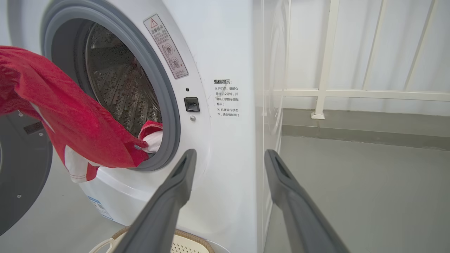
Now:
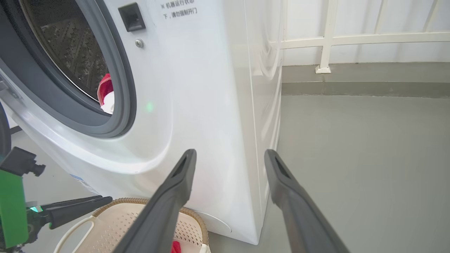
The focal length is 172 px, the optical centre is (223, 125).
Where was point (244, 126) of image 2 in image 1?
[256, 177]
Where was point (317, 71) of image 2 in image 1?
[312, 116]
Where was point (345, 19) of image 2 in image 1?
[337, 75]
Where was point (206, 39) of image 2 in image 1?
[240, 129]
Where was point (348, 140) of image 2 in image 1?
[339, 183]
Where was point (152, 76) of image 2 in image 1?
[195, 137]
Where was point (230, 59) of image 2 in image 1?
[253, 140]
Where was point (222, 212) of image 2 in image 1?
[230, 241]
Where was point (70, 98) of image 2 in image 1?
hidden
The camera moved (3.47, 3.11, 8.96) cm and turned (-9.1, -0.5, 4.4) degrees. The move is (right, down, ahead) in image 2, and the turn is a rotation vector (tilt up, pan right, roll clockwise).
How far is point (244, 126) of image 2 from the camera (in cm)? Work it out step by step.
Same point in image 1: (256, 177)
Lens distortion: small
Without the rotation = (256, 177) rotated by (9.1, 0.5, -4.4) degrees = (259, 146)
Parallax in y = 146 - 126 = 20 px
Pixels from centre = 146 - 125 = 21 px
Depth = (focal length * move down - pixels from centre * move ahead) / parallax = (172 * 3.11 - 21 * 8.96) / 20 = (534.92 - 188.16) / 20 = 346.76 / 20 = 17.3 cm
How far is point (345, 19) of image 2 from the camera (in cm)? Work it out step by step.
Same point in image 1: (337, 75)
Lens distortion: too large to triangulate
Depth by eye ~ 75.4 cm
